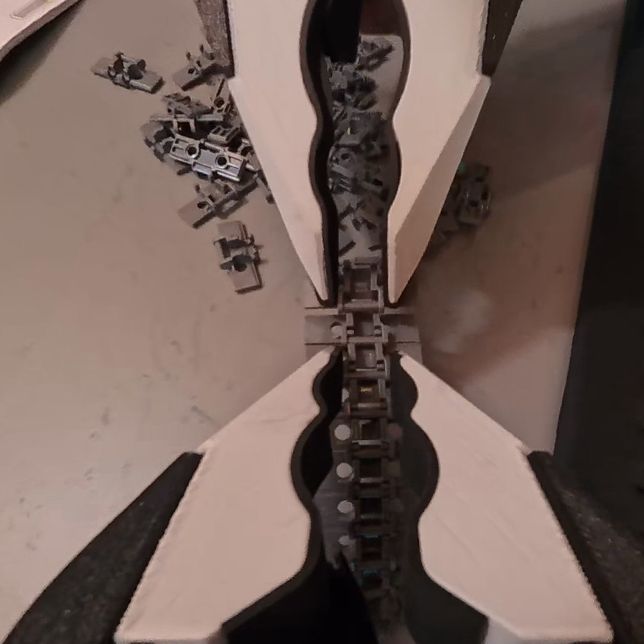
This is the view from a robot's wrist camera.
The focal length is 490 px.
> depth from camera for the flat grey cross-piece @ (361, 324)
0.162 metres
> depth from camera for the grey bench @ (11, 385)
0.204 metres
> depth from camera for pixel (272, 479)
0.086 metres
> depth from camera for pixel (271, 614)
0.061 metres
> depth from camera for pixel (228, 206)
0.251 metres
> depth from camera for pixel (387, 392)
0.151 metres
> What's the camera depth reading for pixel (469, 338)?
0.204 metres
